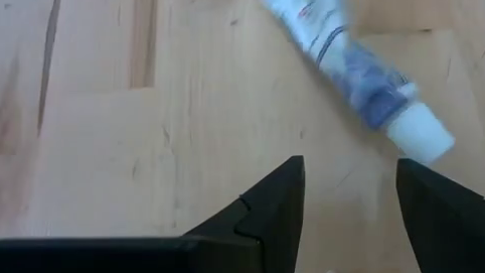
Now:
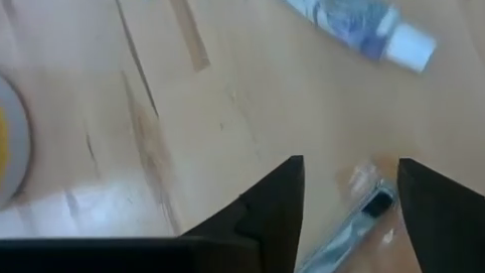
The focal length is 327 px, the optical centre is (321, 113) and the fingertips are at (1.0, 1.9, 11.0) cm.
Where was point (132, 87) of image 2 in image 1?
[20, 81]
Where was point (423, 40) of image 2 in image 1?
[439, 129]
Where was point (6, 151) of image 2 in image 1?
out of view
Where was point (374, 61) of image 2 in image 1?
[373, 129]
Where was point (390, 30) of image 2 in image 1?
[409, 99]
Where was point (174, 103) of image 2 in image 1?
[74, 119]
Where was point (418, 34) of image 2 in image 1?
[434, 121]
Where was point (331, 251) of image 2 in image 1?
out of view
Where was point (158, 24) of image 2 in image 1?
[104, 17]
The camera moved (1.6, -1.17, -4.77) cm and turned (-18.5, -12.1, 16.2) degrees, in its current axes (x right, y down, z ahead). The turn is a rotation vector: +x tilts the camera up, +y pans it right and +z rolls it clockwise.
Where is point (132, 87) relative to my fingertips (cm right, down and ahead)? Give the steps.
Same point in image 1: (20, 81)
Lens distortion: small
With the camera's turn undone = (20, 81) rotated by (18.5, 12.1, -16.2) degrees = (108, 52)
Parallax in y = 52 - 87 = -35 px
Pixels from centre = 52 - 113 = -61 px
Depth = (focal length * move down - pixels from centre * move ahead) / parallax = (327 * (-1.17) - (-61) * (-4.77)) / (-35) = (-382.59 - 290.97) / (-35) = -673.56 / (-35) = 19.2 cm
Right of the camera: about -11.2 cm
Down from the camera: about -1.6 cm
From the fingertips = (right, down, depth) - fingertips = (-11.2, -1.6, 19.2) - (1.0, 1.9, 11.0) = (-12.2, -3.5, 8.2) cm
Between the fingers? no
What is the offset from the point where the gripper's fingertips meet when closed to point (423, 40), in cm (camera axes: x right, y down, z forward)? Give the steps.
Same point in image 1: (439, 129)
Lens distortion: small
With the camera's turn undone = (439, 129) rotated by (18.5, 12.1, -16.2) degrees = (518, -34)
Parallax in x = 518 - 423 = 95 px
Pixels from centre = 518 - 321 = 197 px
Depth = (focal length * move right - pixels from centre * move ahead) / parallax = (327 * 1.6 - 197 * (-4.77)) / 95 = (523.2 - (-939.69)) / 95 = 1462.89 / 95 = 15.4 cm
Right of the camera = (x - centre x) * depth / focal length = (423 - 321) * 15.4 / 327 = 4.8 cm
Down from the camera = (y - centre y) * depth / focal length = (40 - 113) * 15.4 / 327 = -3.4 cm
From the fingertips = (right, down, depth) - fingertips = (4.8, -3.4, 15.4) - (1.0, 1.9, 11.0) = (3.8, -5.3, 4.4) cm
Between the fingers? no
